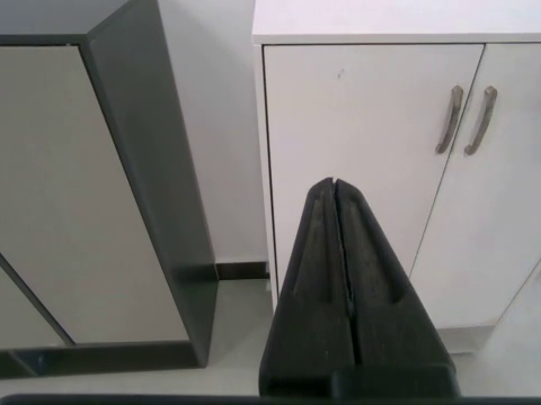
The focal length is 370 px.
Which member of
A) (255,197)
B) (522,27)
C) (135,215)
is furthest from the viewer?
(255,197)

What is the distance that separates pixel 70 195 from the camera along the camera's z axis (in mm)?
525

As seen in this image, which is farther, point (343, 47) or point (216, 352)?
point (216, 352)

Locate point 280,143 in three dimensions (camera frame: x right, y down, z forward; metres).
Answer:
(0.013, -0.075, 0.464)

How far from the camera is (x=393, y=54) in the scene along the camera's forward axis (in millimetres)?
391

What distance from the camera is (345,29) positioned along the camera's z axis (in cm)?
38.4

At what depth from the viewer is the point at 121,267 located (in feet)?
2.053

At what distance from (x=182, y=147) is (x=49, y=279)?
0.324m

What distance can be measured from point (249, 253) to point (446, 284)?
52.0cm

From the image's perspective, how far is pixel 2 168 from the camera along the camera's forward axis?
497 mm

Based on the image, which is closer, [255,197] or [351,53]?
[351,53]

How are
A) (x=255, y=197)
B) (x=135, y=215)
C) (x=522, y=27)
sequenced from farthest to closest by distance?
(x=255, y=197), (x=135, y=215), (x=522, y=27)

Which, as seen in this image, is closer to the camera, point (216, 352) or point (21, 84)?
point (21, 84)

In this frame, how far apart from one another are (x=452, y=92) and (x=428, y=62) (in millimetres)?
52

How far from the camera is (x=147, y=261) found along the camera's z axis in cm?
61.5

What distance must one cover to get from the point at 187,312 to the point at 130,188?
32.7cm

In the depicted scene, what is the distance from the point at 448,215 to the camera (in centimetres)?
54.8

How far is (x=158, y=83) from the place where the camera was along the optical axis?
23.98 inches

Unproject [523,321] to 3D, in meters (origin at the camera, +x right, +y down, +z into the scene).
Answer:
(0.669, 0.315, 0.895)

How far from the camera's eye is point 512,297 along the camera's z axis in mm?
692

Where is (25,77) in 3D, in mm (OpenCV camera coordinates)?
(-263, -136, 418)

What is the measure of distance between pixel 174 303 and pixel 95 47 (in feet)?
1.487

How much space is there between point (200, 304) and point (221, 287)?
193mm
